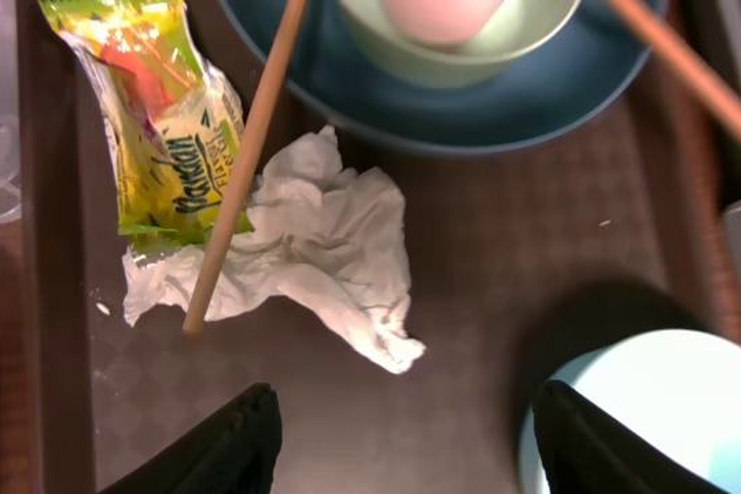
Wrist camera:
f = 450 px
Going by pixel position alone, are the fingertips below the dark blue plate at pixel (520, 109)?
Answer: yes
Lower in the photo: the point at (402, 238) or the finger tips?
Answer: the finger tips
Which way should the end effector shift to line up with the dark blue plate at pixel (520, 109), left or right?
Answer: right
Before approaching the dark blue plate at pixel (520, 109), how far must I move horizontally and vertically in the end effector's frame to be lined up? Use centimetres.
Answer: right by 5.5 cm; up by 3.9 cm
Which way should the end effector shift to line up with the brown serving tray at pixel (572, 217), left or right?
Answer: right
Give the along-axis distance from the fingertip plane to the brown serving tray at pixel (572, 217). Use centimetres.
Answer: 14.1 cm
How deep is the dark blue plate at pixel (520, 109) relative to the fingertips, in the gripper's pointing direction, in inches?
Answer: 5.7 in
